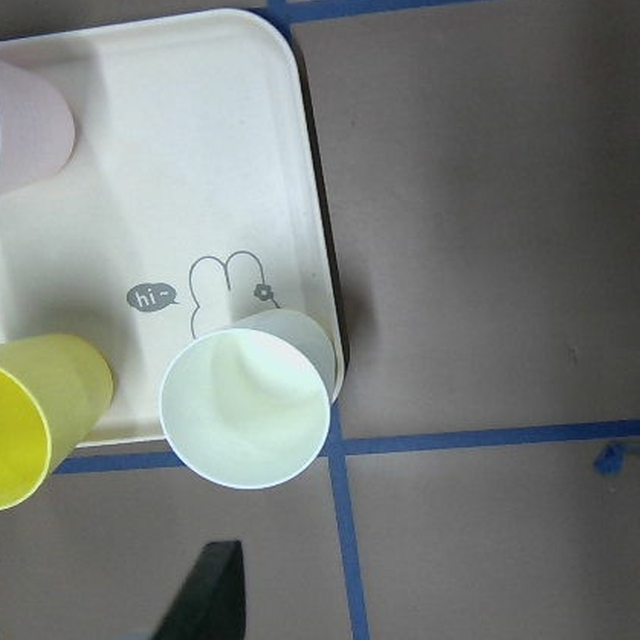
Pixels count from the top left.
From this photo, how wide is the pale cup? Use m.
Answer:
0.079
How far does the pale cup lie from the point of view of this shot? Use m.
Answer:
0.380
